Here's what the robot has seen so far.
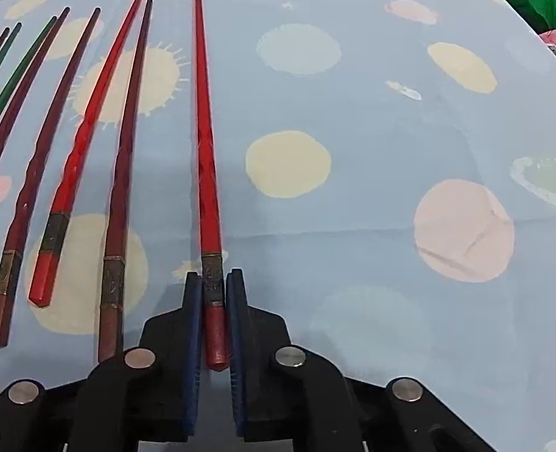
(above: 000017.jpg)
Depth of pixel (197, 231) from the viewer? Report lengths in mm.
139

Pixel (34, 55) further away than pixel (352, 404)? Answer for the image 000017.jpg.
yes

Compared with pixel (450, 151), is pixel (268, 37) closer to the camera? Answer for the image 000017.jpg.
no

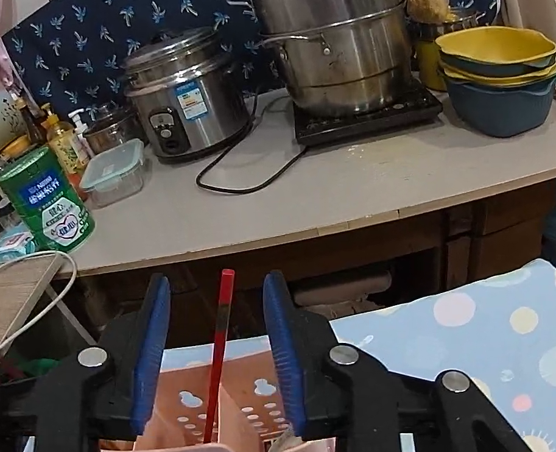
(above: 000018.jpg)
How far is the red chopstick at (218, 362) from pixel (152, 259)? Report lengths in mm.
365

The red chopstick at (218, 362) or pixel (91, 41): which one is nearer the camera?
red chopstick at (218, 362)

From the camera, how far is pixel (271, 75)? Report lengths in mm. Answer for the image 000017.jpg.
181

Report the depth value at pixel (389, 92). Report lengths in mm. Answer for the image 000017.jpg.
178

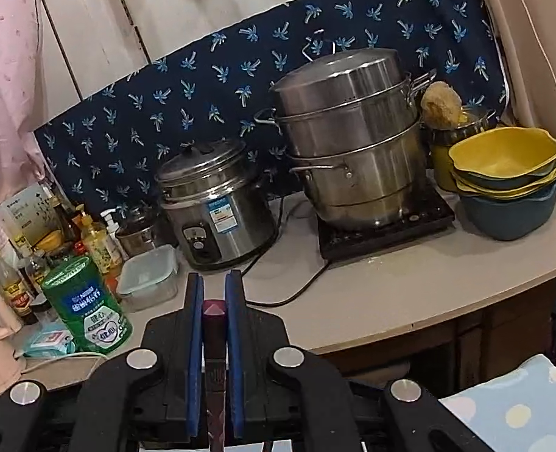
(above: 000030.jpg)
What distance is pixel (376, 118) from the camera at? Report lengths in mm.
633

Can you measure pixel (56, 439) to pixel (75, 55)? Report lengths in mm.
1303

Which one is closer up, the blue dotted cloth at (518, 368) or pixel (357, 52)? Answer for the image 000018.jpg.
blue dotted cloth at (518, 368)

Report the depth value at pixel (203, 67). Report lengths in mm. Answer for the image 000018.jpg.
708

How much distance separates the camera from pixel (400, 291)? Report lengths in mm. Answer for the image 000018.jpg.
1089

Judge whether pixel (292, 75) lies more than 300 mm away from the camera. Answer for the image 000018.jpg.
yes

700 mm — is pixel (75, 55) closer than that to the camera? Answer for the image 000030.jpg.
no

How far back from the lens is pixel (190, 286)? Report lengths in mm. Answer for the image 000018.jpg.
763

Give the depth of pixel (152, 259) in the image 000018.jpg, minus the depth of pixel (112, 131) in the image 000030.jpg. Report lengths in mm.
-483

